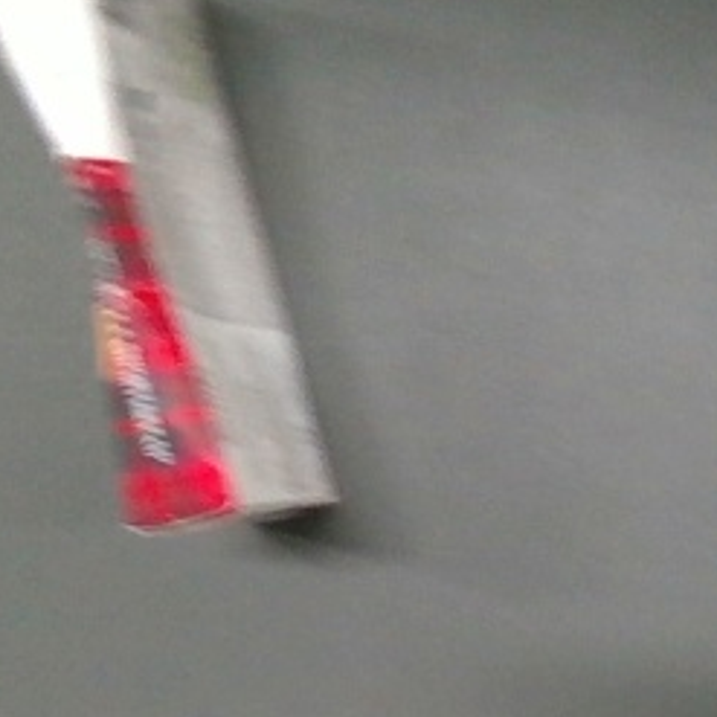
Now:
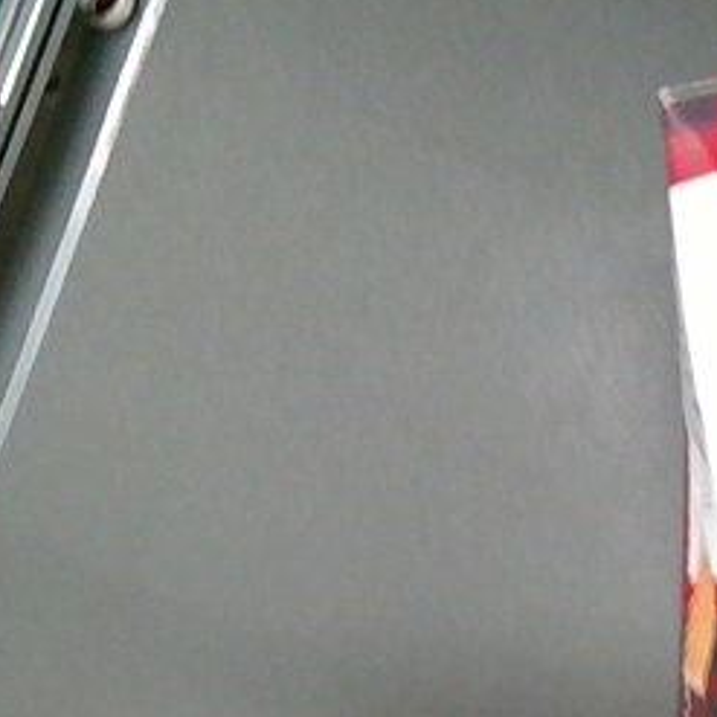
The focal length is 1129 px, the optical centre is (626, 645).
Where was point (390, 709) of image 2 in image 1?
[20, 374]
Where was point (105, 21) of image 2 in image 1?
out of view
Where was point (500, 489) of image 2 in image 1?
[39, 208]
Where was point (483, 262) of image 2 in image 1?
out of view
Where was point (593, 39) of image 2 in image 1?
out of view
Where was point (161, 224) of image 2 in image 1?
out of view
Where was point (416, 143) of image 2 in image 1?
out of view
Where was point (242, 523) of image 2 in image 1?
out of view
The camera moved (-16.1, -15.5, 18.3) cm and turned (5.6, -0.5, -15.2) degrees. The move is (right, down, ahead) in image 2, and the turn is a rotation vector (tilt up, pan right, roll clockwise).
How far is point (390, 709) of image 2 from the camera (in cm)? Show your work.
Match in image 1: (20, 374)
Lens distortion: small
With the camera's turn undone = (20, 374) rotated by (-5.6, 0.5, 15.2) degrees = (122, 345)
Disparity in y = 345 - 709 = -364 px
Pixels from centre = 345 - 645 = -300 px
Depth = (focal length * move down - pixels from centre * move ahead) / disparity = (1129 * (-15.5) - (-300) * 18.3) / (-364) = (-17499.5 - (-5490)) / (-364) = -12009.5 / (-364) = 33.0 cm
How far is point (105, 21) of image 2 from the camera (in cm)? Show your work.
Match in image 1: out of view, so can't triangulate
Estimated depth: about 33.2 cm
